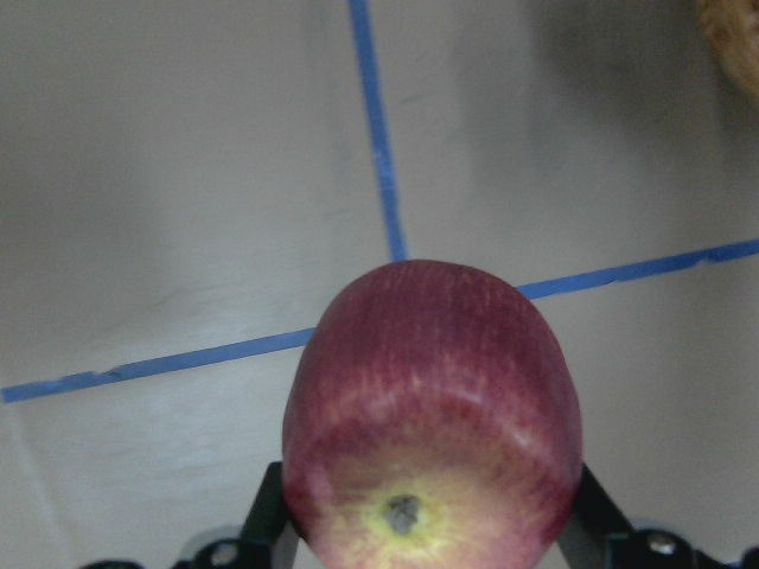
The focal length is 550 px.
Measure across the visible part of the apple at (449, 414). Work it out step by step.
Real span ≈ 7.7 cm
Opposite edges: (285, 414), (579, 414)
Span in pixels = 579 - 285 = 294 px
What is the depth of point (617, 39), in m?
0.281
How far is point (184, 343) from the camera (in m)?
0.318
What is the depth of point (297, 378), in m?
0.151
